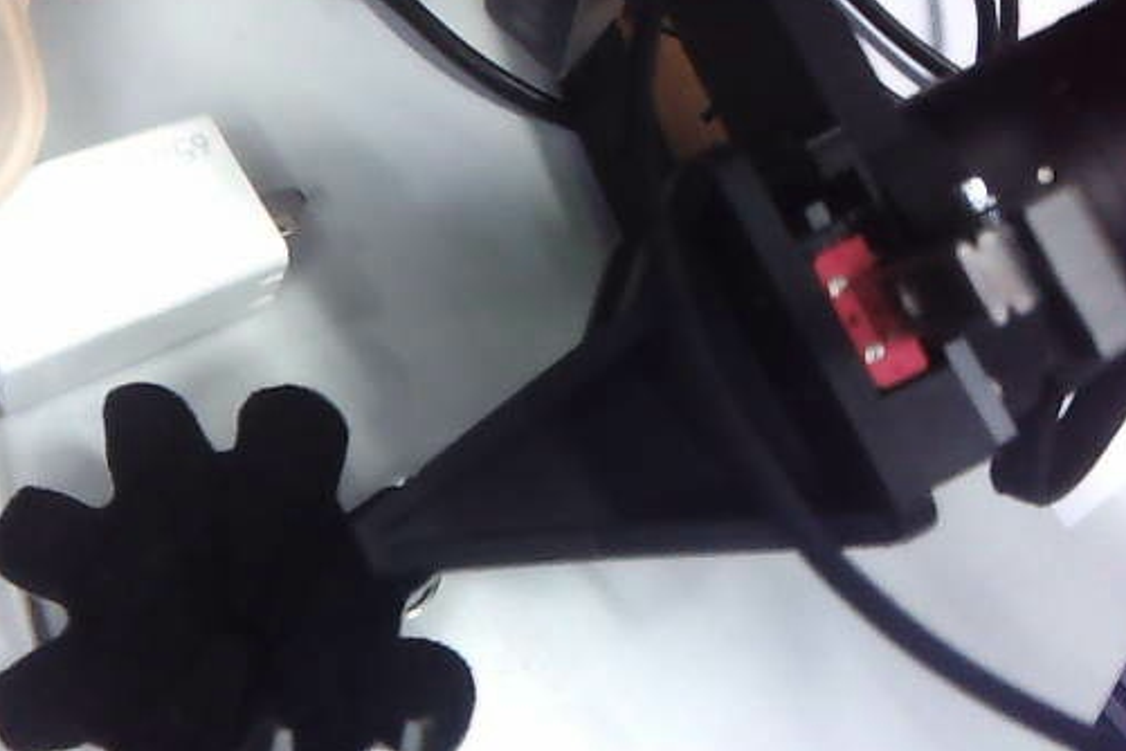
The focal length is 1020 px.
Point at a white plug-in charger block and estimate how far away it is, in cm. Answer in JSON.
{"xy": [140, 239], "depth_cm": 22.2}
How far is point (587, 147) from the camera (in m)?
0.312
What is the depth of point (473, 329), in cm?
27.8
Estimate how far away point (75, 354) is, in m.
0.214
